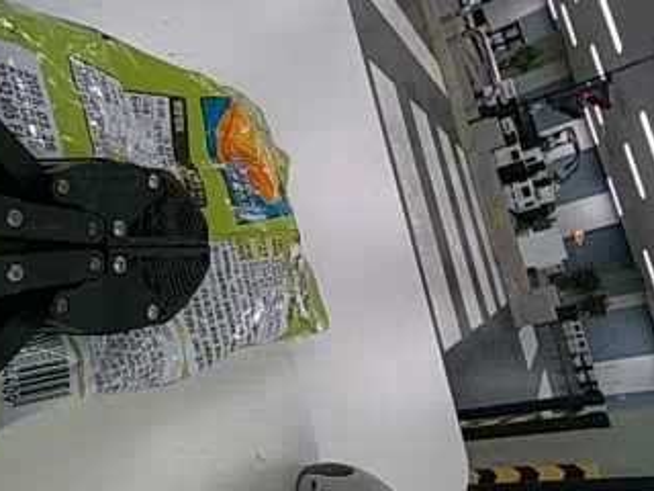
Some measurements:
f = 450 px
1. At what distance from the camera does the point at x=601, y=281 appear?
516.5 inches from the camera.
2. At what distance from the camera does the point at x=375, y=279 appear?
18.3 inches from the camera.
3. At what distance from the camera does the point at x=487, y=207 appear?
263.9 inches from the camera.
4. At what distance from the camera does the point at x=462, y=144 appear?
246.9 inches from the camera.
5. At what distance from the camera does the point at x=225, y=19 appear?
14.2 inches from the camera.
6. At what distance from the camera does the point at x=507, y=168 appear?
343.9 inches from the camera.
